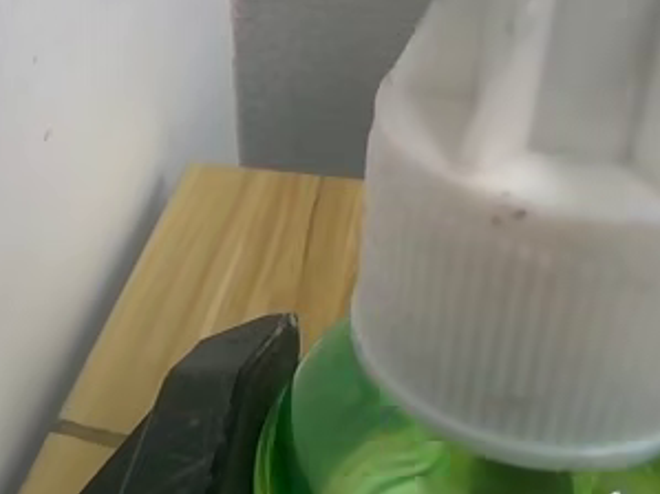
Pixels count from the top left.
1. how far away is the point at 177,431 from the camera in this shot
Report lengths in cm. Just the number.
7.0
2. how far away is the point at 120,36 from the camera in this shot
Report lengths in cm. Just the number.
48.3
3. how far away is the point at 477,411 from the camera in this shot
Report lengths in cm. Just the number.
5.8
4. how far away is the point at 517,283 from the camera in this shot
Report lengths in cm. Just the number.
5.3
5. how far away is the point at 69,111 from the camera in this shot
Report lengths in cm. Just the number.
42.4
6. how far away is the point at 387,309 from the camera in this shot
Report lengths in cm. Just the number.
6.0
